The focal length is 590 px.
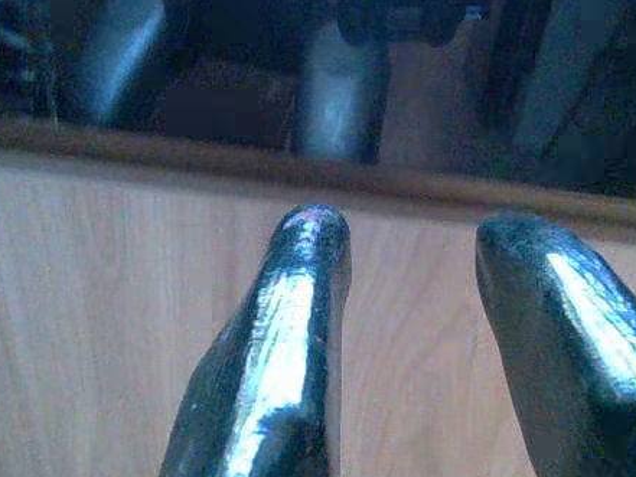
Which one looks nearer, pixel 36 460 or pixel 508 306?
pixel 508 306

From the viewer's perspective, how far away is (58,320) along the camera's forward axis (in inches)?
10.92

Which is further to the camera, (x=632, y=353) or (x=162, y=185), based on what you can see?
(x=162, y=185)

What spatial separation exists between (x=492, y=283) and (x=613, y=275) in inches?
0.81

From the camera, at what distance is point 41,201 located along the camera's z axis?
0.768 feet

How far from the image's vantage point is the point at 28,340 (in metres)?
0.29

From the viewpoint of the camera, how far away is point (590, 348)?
61 mm

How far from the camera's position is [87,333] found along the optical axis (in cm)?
28.0

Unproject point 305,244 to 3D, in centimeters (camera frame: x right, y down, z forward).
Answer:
(-0.2, 0.1, 8.0)

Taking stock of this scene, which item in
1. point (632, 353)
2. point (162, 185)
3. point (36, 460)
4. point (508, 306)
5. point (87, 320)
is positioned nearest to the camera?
point (632, 353)

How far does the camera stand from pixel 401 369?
26.9cm

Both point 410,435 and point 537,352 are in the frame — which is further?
point 410,435

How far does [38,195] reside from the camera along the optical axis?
0.763ft

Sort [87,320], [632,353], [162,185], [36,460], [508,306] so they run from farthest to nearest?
[36,460], [87,320], [162,185], [508,306], [632,353]

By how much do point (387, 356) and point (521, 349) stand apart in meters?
0.19

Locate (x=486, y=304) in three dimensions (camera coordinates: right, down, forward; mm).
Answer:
(28, 11, 95)

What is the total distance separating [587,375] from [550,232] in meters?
0.02

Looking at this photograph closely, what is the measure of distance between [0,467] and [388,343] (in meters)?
0.26

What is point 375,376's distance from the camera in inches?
10.76

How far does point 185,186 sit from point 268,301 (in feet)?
0.53

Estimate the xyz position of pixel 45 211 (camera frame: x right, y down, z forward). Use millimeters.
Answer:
(-109, -11, 237)

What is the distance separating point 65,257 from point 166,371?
75mm

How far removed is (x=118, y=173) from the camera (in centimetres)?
22.0
